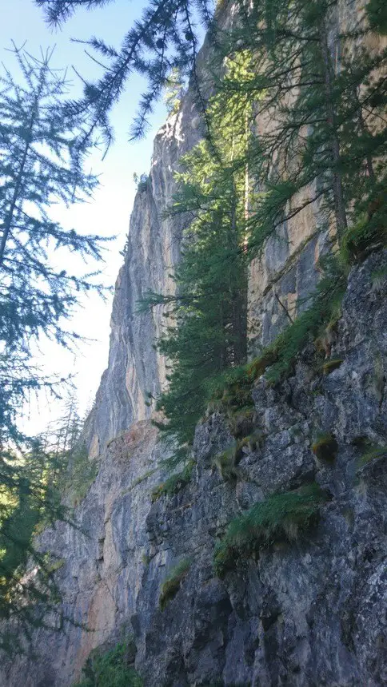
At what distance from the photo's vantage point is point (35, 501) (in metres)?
11.1

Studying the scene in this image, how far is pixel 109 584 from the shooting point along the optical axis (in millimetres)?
22594

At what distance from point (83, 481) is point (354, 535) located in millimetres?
28288

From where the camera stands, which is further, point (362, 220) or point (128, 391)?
point (128, 391)

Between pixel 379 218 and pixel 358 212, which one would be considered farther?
pixel 358 212

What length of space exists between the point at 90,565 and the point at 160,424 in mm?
13933

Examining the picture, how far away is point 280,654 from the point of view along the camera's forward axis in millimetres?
6168

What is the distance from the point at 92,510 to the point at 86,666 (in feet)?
29.2

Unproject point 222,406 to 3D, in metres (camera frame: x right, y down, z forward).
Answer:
(0.62, 1.34, 10.52)

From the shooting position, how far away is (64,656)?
2297 centimetres

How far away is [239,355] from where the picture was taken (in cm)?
1474

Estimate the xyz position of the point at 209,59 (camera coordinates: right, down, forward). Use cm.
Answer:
(22, -385, 667)

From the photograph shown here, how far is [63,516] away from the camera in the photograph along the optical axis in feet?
36.3

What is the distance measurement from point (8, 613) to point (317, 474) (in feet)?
24.8

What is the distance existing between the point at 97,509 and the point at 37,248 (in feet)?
63.0

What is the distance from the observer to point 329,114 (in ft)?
29.9

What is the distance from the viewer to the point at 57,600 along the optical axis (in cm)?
1151

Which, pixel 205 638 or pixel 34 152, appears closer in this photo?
pixel 205 638

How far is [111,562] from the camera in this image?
76.3 feet

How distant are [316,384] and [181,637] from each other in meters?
5.20

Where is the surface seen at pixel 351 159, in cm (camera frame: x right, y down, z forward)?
(252, -294, 786)

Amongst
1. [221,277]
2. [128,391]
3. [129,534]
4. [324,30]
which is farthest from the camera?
[128,391]

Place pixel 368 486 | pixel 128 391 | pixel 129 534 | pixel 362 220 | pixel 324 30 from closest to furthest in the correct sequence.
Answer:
1. pixel 368 486
2. pixel 362 220
3. pixel 324 30
4. pixel 129 534
5. pixel 128 391
